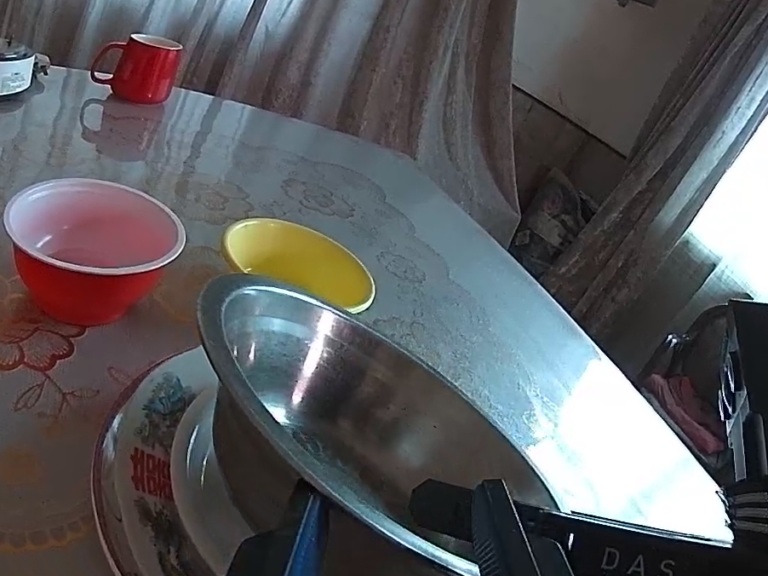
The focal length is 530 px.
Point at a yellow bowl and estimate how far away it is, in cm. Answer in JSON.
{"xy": [302, 256], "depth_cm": 39.4}
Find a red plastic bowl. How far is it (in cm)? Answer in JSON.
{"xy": [94, 245], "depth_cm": 29.0}
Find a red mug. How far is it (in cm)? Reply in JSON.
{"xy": [151, 60], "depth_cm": 53.4}
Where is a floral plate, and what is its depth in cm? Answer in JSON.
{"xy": [151, 553], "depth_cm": 15.1}
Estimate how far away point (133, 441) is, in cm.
18.1
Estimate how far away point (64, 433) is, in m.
0.205
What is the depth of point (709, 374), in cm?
184.5
